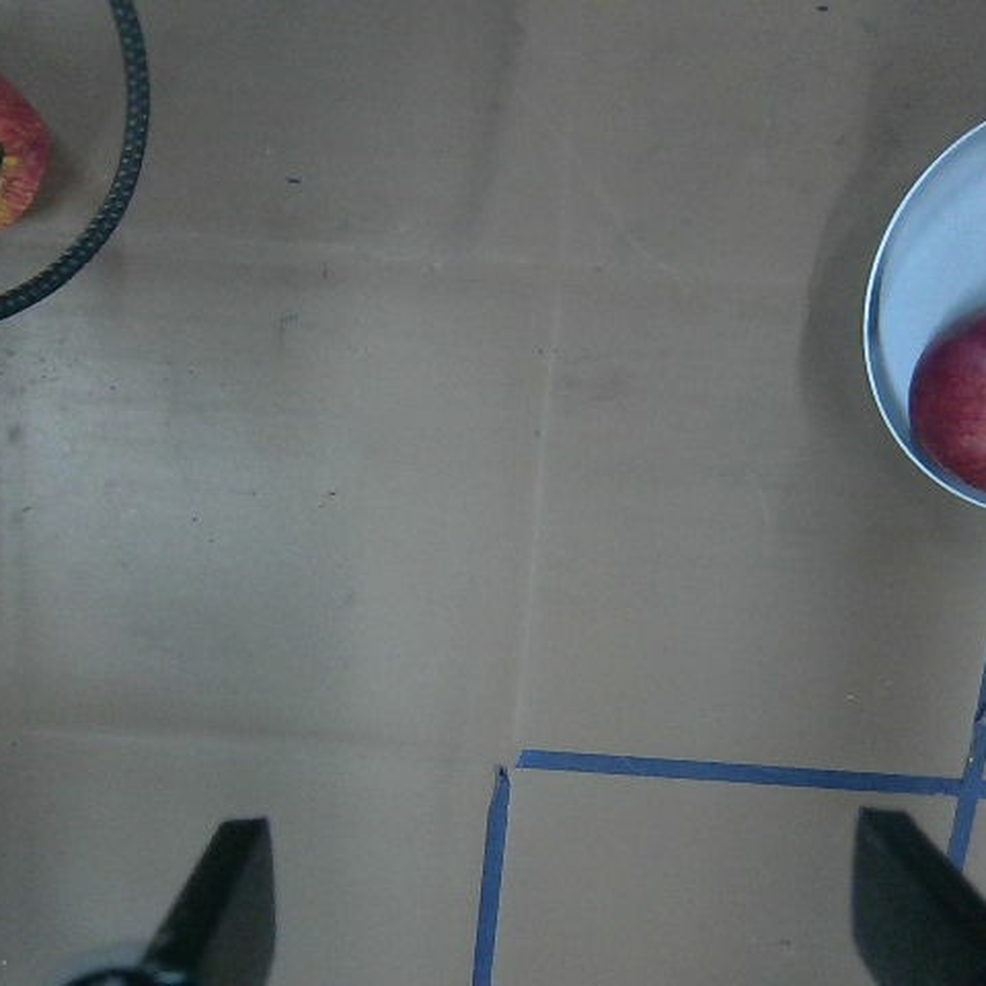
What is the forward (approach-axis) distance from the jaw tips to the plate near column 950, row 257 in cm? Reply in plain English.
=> In the pointing direction, the distance still to close between the jaws and the plate is 27.5 centimetres.
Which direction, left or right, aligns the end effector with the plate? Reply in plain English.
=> To center on the plate, the arm must translate right.
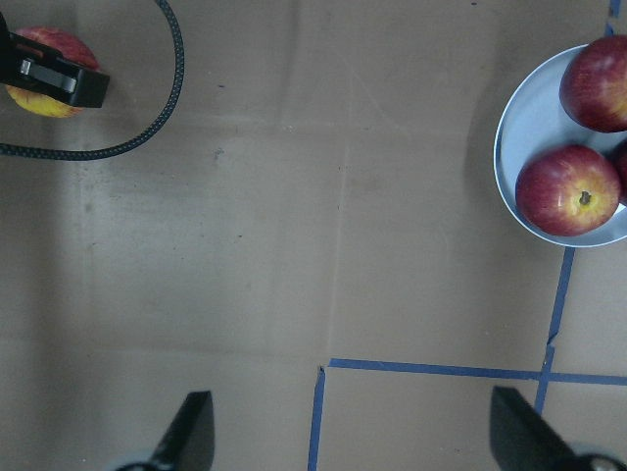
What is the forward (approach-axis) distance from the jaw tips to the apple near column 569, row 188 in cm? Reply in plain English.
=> In the pointing direction, the distance still to close between the jaws and the apple near column 569, row 188 is 21.4 centimetres.
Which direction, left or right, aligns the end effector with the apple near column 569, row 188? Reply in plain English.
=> To center on the apple near column 569, row 188, the arm must translate right.
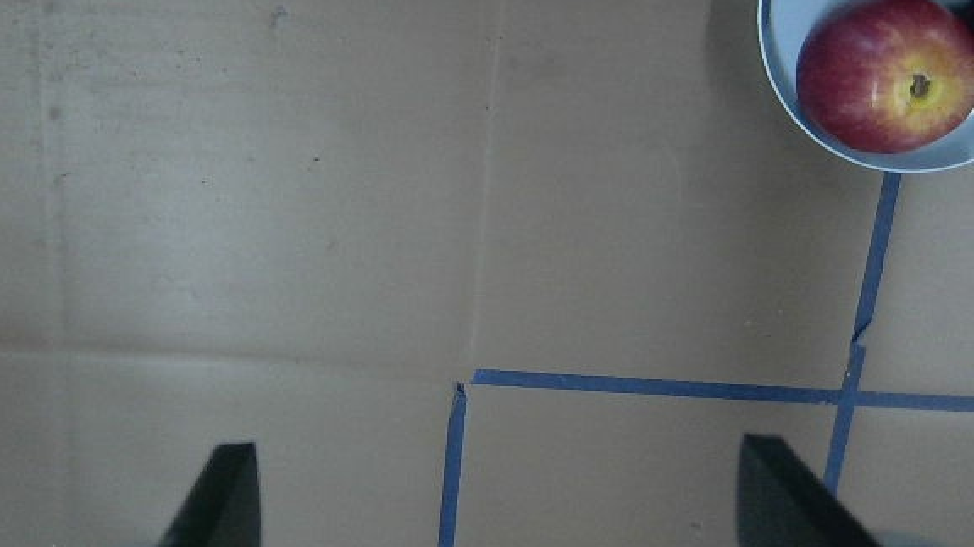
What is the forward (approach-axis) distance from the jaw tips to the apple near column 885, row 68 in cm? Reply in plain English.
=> In the pointing direction, the distance still to close between the jaws and the apple near column 885, row 68 is 21.2 centimetres.
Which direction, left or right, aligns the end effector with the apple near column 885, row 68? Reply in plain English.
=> To center on the apple near column 885, row 68, the arm must translate right.
